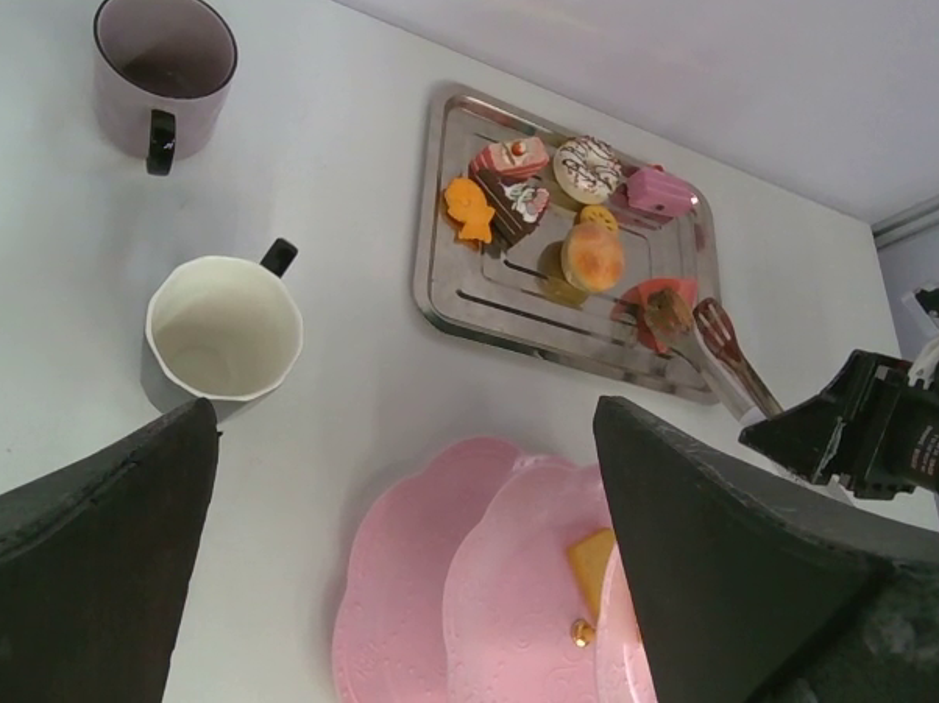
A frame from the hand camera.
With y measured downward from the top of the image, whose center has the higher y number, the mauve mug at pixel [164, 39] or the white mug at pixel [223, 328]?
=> the white mug
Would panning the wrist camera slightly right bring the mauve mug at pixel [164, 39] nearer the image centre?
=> no
